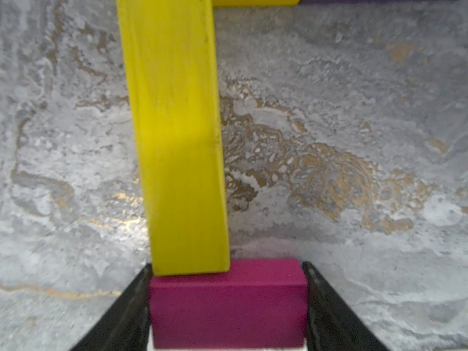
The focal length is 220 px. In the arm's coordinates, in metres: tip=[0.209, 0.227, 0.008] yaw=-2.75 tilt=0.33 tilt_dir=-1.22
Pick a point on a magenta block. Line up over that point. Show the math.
Magenta block: pixel (227, 301)
Spot straight below the gripper: (231, 275)
Offset right in the image: about -0.002 m
Offset up in the image: about 0.000 m
Image right, in the arm's axes = (cos(yaw), sin(yaw)) = (cos(-2.75), sin(-2.75)) = (-0.924, -0.382)
Image up, in the arm's axes = (-sin(yaw), cos(yaw)) = (0.382, -0.924)
Move = offset right * image right + offset up * image up = -0.002 * (-0.924, -0.382) + 0.000 * (0.382, -0.924) = (0.002, 0.001) m
Target = tip + move = (0.209, 0.227) + (0.002, 0.001) = (0.211, 0.228) m
Length of the move = sqrt(0.002^2 + 0.001^2) = 0.002 m
Already lined up (within 0.02 m)? 0.002 < 0.02, so yes
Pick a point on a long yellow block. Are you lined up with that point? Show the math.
Long yellow block: pixel (177, 129)
Spot straight below the gripper: (231, 275)
Offset right in the image: about -0.019 m
Offset up in the image: about 0.059 m
Image right, in the arm's axes = (cos(yaw), sin(yaw)) = (cos(-2.75), sin(-2.75)) = (-0.924, -0.382)
Image up, in the arm's axes = (-sin(yaw), cos(yaw)) = (0.382, -0.924)
Move = offset right * image right + offset up * image up = -0.019 * (-0.924, -0.382) + 0.059 * (0.382, -0.924) = (0.040, -0.047) m
Target = tip + move = (0.209, 0.227) + (0.040, -0.047) = (0.249, 0.180) m
Length of the move = sqrt(0.040^2 + (-0.047)^2) = 0.062 m
Lined up (within 0.02 m)? 0.062 >= 0.02, so no
